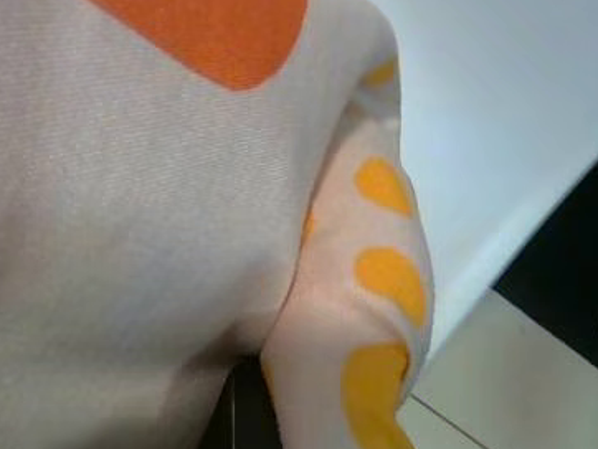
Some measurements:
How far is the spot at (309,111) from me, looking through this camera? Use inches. I'd say 3 in.
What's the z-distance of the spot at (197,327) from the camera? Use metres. Looks like 0.08 m.
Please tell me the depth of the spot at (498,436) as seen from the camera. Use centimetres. Looks like 89 cm.
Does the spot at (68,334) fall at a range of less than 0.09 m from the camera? Yes.
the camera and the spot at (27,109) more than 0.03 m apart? Yes.
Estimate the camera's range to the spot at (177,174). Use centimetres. Around 7 cm.
